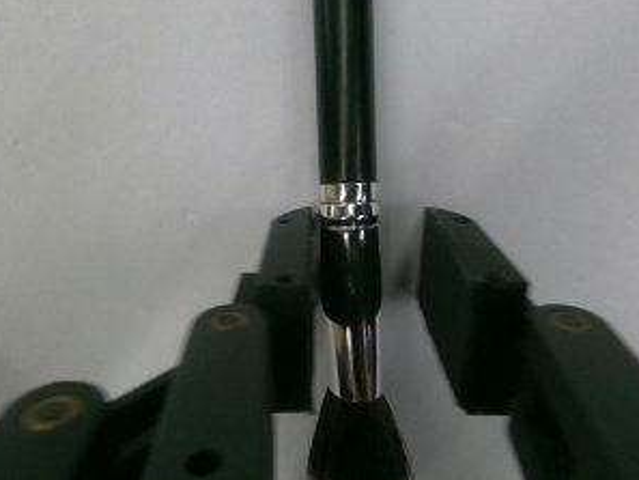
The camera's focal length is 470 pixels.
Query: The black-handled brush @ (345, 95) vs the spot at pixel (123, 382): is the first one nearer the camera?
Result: Yes
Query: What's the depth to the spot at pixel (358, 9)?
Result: 8.2cm
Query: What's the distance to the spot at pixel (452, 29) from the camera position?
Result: 10.0cm
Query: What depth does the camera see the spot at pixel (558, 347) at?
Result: 6.3cm
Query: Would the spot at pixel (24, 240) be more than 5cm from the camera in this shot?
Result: Yes
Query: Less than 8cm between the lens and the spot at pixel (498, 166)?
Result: No
